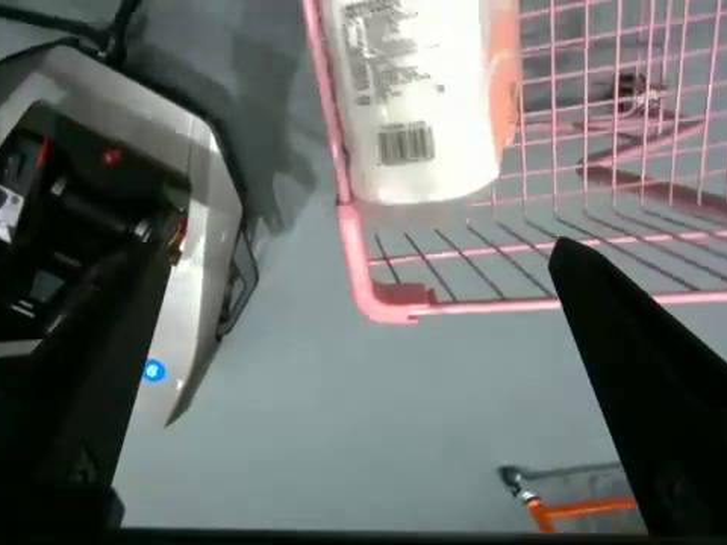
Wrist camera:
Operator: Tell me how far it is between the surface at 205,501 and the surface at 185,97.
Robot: Approximately 45 in.
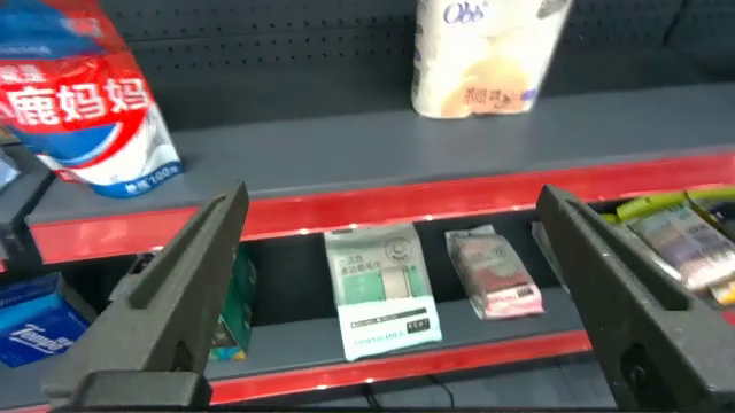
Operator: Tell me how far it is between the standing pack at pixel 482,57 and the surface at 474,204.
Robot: Approximately 6 in.
